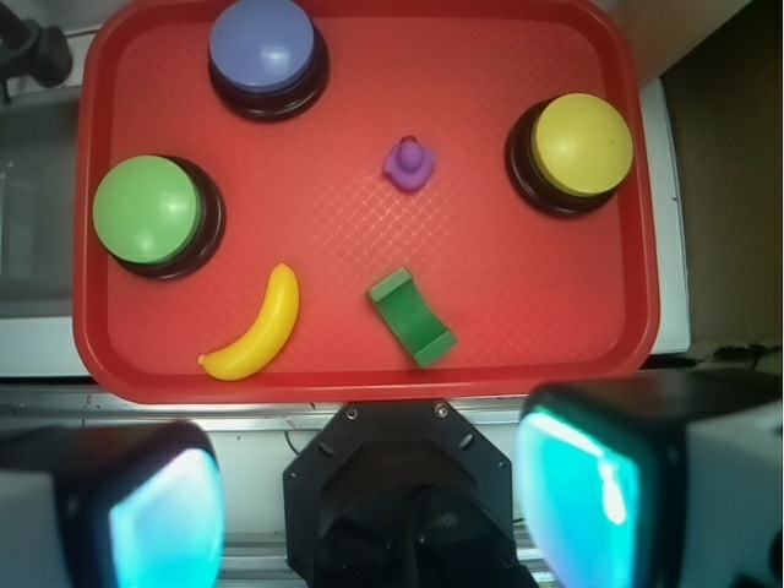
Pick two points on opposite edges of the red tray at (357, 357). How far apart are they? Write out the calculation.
Actual span ≈ 40.4 cm
Edges: (76, 202), (649, 202)
Span in pixels = 649 - 76 = 573 px
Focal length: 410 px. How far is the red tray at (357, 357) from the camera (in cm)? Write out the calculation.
Distance from the camera = focal length · actual span / span in pixels = 410 · 40.4 / 573 = 28.9 cm
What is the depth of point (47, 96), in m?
0.29
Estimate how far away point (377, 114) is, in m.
0.29
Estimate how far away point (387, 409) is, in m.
0.27
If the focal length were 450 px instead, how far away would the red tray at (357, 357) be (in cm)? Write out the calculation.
Distance from the camera = focal length · actual span / span in pixels = 450 · 40.4 / 573 = 31.7 cm
